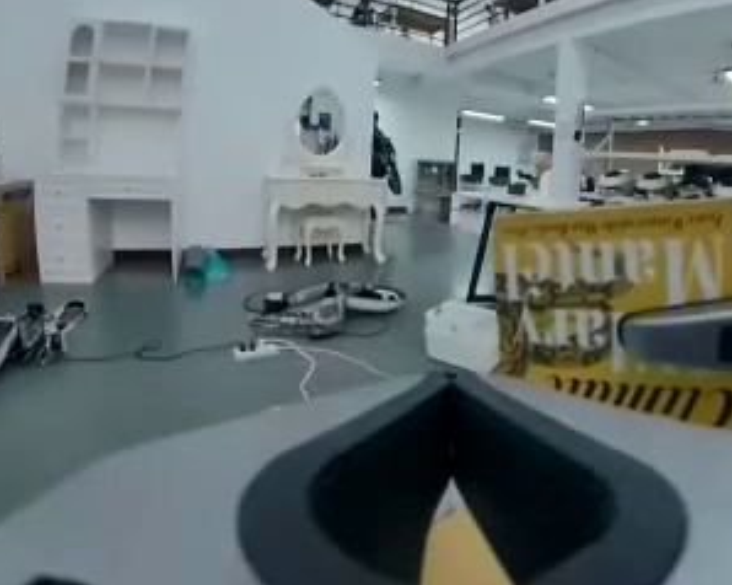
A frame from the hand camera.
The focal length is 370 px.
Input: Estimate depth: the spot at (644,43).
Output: 2.54 m
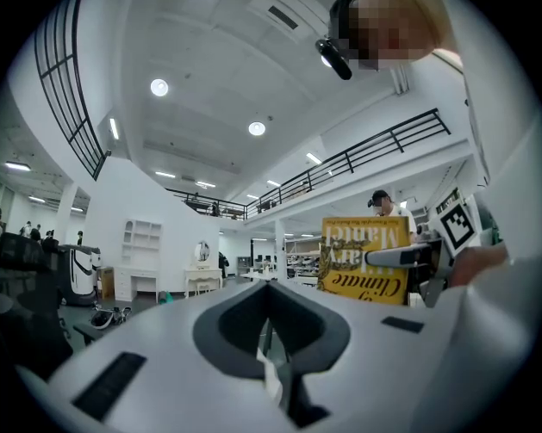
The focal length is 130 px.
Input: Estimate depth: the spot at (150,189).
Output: 2.70 m
